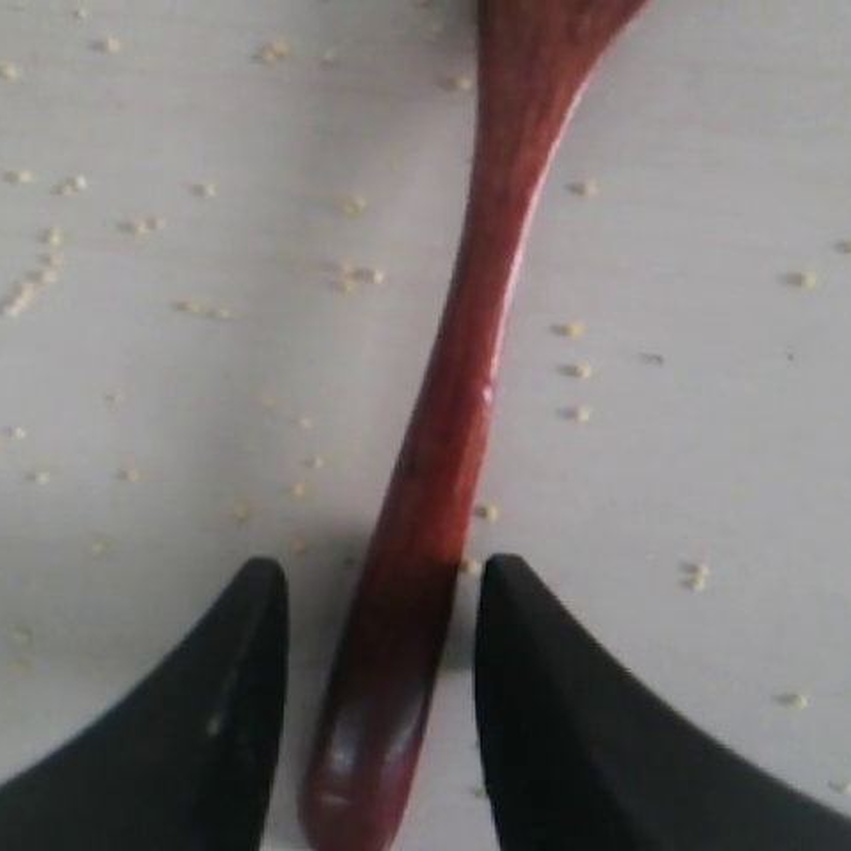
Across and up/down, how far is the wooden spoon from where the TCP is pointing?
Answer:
right by 0.8 inches, up by 2.9 inches
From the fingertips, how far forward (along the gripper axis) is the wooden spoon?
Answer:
about 0.7 inches
